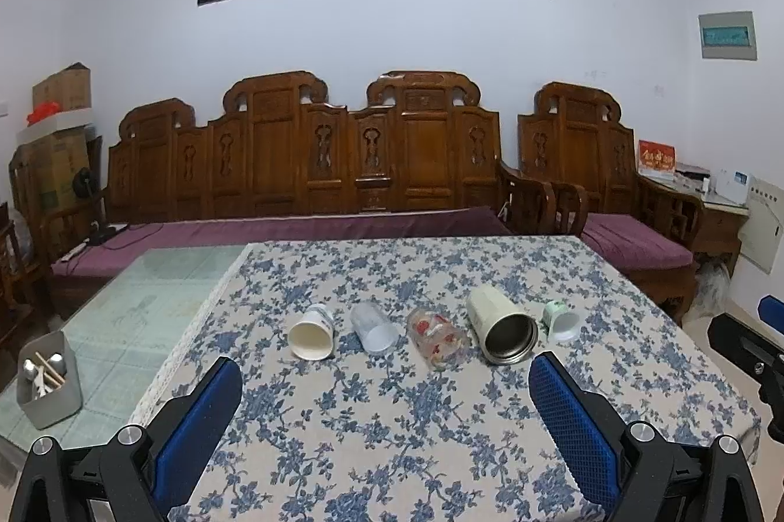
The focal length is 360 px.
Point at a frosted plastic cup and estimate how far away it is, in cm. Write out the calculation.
Position in the image: (374, 329)
Opposite edges: (357, 335), (389, 319)
Size in pixels = sqrt((389 - 357)^2 + (335 - 319)^2) = 36 px
True size ≈ 5.7 cm
Depth = focal length * true size / size in pixels = 360 * 5.7 / 36 = 57.0 cm
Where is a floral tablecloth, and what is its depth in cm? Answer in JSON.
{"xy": [387, 444], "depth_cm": 39.4}
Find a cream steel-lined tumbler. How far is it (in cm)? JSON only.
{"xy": [501, 332], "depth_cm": 53.3}
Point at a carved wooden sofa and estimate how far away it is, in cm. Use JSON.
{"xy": [329, 164], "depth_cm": 159.8}
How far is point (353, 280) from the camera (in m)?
0.79
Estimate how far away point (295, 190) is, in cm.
162.0
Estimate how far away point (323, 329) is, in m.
0.53
